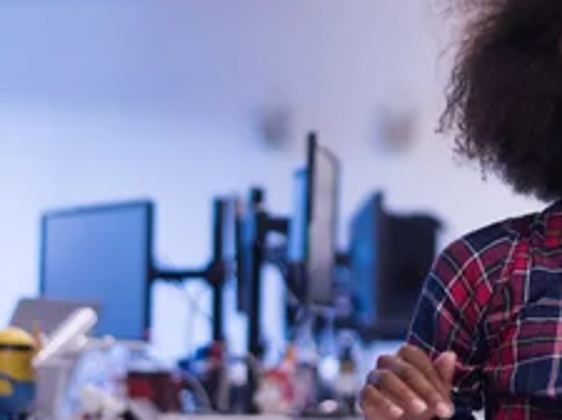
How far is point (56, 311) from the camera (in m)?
4.19
